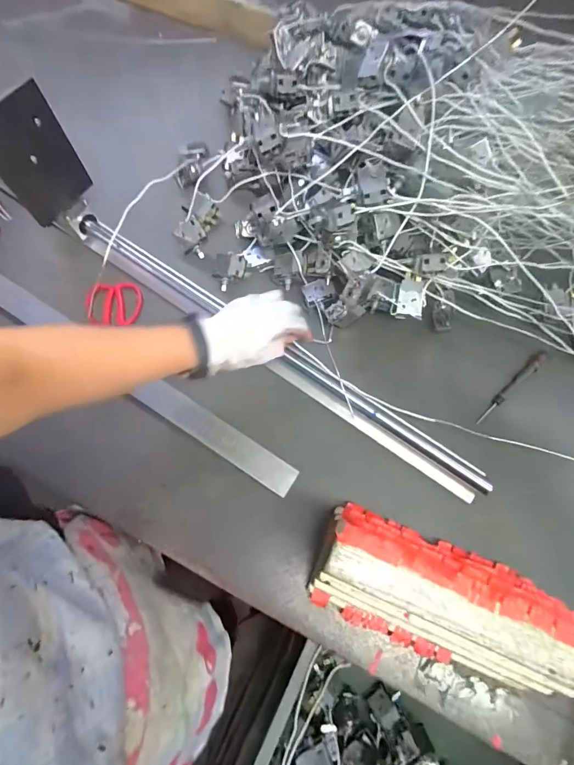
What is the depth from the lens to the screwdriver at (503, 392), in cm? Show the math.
Edges: (545, 351), (477, 424)
Real span parallel to the image plane ≈ 13.4 cm
Apparent span = √((545 − 477)² + (424 − 351)²) = 100 px
Focal length ≈ 390 px
Depth = focal length × real span ÷ apparent span = 390 × 13.4 ÷ 100 = 52.3 cm
